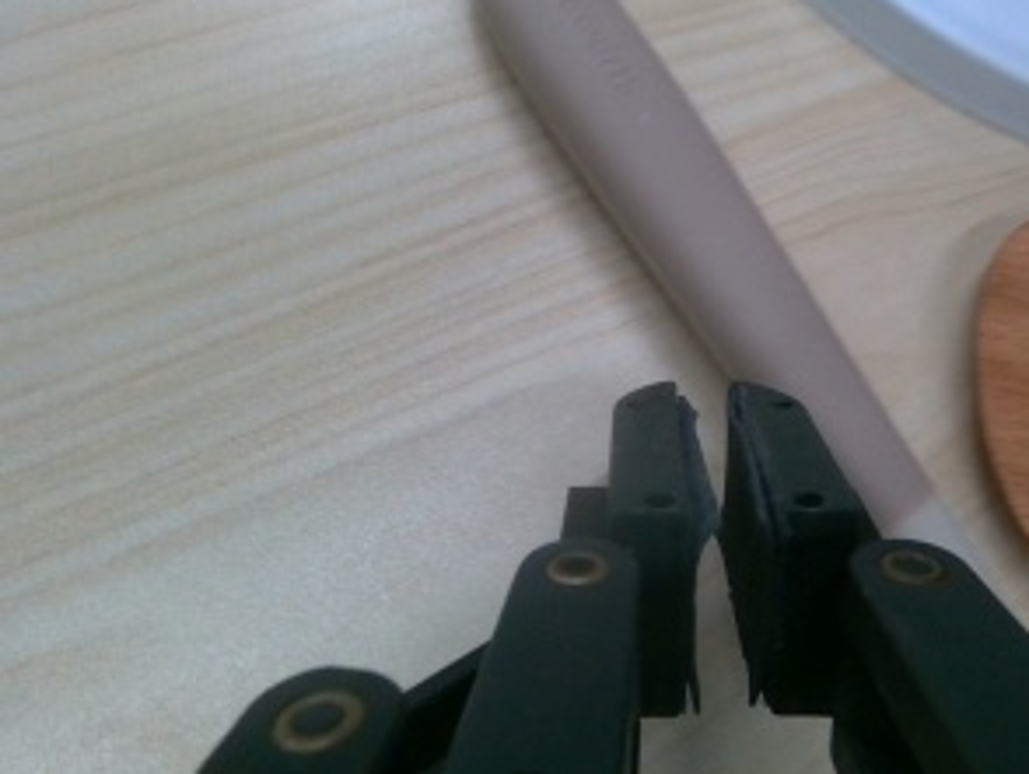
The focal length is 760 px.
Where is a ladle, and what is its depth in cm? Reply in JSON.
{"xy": [712, 239], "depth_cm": 11.7}
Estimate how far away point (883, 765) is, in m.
0.066
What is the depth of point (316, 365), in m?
0.116
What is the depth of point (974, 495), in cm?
12.6
